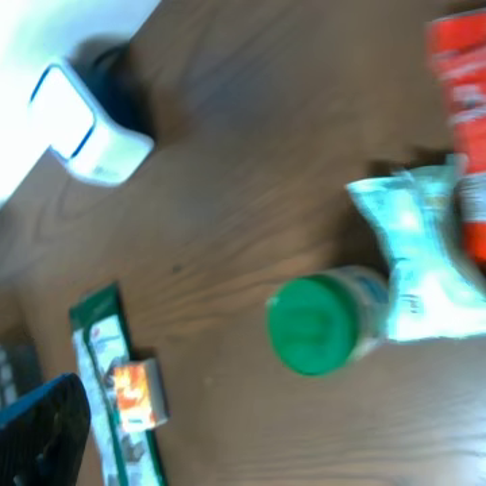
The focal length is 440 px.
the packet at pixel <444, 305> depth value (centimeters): 28.9
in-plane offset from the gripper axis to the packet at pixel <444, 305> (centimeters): 9.5 right, 8.8 down
